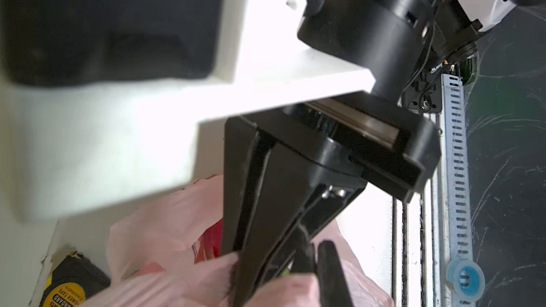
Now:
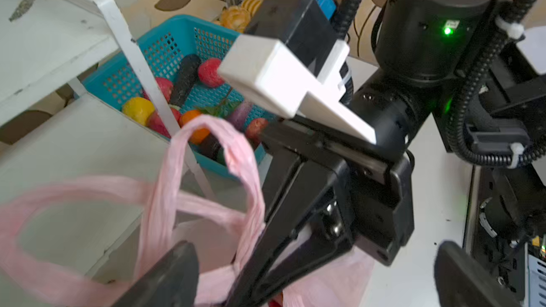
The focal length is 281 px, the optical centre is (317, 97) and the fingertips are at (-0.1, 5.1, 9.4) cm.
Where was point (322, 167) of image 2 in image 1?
[301, 158]
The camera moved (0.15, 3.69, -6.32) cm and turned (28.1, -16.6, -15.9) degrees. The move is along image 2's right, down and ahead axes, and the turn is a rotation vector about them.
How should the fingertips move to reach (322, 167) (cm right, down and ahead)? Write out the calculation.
Same point in image 1: (301, 158)
Lens distortion: small
Without the rotation = (301, 158) rotated by (-28.1, 16.6, 15.9) degrees = (347, 341)
Disparity in y = 341 − 167 = 174 px
Pixels from centre = 341 − 97 = 244 px
Depth = (focal length × move down − pixels from centre × move ahead) / disparity = (281 × 3.69 − 244 × (-6.32)) / 174 = (1036.89 − (-1542.08)) / 174 = 2578.97 / 174 = 14.8 cm
Right of the camera ≈ 0.3 cm
Down from the camera ≈ 3.4 cm
From the fingertips = (right, down, depth) − fingertips = (0.3, 3.4, 14.8) − (-0.1, 5.1, 9.4) = (0.4, -1.7, 5.4) cm
Would the fingertips close on that exact spot? no
